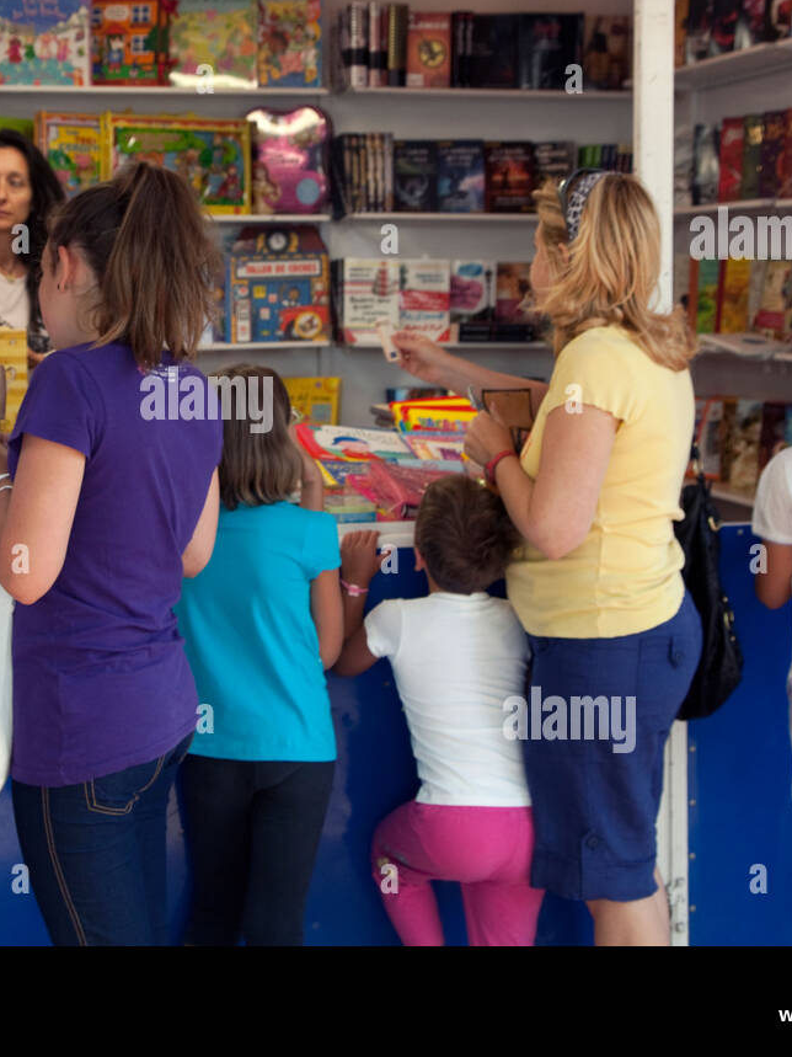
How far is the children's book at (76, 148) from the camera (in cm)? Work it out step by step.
Opposite edges: (71, 113), (71, 196)
Real size ≈ 30.6 cm
Size in the image = 196 - 113 = 83 px
Focal length ≈ 1310 px
Distance from the camera = focal length × real size / size in the image = 1310 × 30.6 / 83 = 483.0 cm
